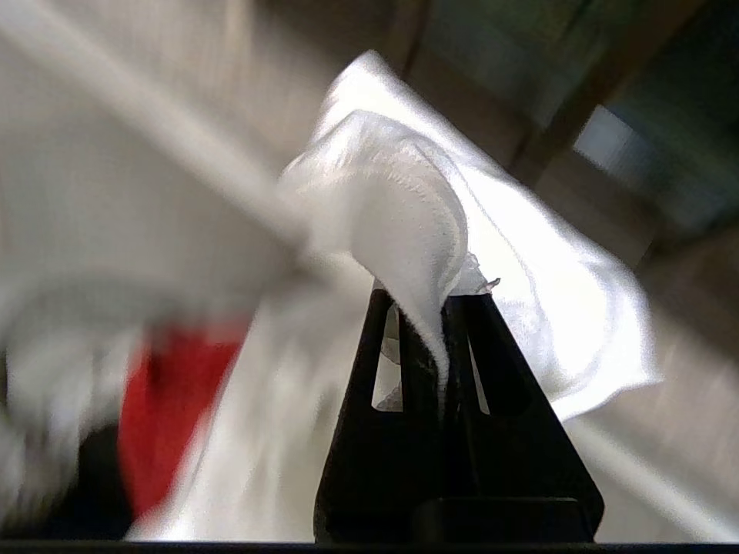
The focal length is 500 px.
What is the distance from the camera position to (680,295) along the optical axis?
356 mm

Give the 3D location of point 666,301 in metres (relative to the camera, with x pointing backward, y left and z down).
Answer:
(-0.360, -0.218, 0.018)

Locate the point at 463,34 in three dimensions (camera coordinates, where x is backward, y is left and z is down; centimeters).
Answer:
(-34.7, -6.5, -16.8)

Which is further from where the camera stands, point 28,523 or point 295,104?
point 295,104

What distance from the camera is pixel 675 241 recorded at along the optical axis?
1.168ft

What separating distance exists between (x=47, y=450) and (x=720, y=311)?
46.2 centimetres

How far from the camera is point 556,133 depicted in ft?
1.036

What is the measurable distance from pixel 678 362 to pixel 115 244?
0.774 metres

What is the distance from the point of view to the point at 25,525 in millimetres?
297

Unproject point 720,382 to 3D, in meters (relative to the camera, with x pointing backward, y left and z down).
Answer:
(-0.390, -0.280, 0.084)

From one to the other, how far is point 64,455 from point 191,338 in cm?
11.3

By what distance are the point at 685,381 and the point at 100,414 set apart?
42.7cm

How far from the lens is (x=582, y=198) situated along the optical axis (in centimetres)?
36.5

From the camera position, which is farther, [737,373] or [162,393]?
[737,373]

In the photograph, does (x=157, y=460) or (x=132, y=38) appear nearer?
(x=157, y=460)

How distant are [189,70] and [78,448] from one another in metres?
0.303

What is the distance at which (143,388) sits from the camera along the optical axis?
308 mm

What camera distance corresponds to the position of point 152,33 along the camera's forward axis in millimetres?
432

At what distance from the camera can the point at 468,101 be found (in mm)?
372

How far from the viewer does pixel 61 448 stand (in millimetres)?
318

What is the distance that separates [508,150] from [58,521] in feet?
1.251
